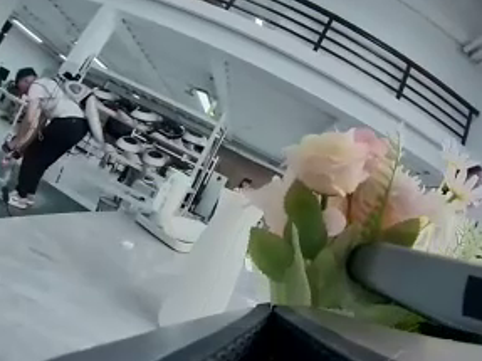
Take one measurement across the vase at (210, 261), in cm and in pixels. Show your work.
Actual size ~ 8.1 cm
Endpoints: (192, 252), (239, 277)
Size in pixels = sqrt((239 - 192)**2 + (277 - 252)**2) = 53 px
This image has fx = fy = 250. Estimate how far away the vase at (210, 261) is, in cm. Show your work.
Distance = focal length * actual size / size in pixels = 250 * 8.1 / 53 = 38.2 cm
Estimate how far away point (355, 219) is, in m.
0.15
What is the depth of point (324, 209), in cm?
14.4
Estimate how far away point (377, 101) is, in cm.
289.0
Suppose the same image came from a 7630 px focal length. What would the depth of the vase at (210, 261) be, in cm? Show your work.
Distance = focal length * actual size / size in pixels = 7630 * 8.1 / 53 = 1166.1 cm
